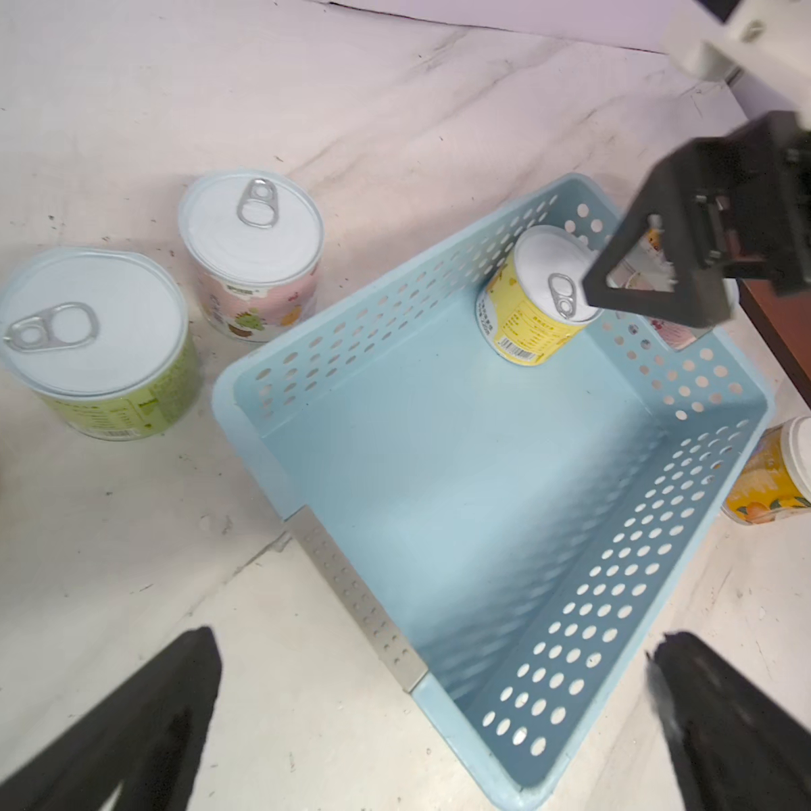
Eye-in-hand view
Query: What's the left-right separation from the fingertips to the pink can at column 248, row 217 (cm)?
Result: 10.8 centimeters left.
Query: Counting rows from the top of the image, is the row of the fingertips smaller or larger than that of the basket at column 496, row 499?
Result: Larger.
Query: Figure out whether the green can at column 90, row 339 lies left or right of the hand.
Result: Left.
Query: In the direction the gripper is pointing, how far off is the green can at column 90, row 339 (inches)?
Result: 5.2 inches.
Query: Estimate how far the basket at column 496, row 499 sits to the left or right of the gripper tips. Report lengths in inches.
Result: 1.4 inches right.
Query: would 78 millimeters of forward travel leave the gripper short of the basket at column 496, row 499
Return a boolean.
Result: True
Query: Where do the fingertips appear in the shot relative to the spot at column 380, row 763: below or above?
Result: Above.
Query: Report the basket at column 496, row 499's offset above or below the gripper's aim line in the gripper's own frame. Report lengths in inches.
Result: 4.2 inches down.
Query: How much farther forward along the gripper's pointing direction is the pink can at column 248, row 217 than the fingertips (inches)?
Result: 8.2 inches.
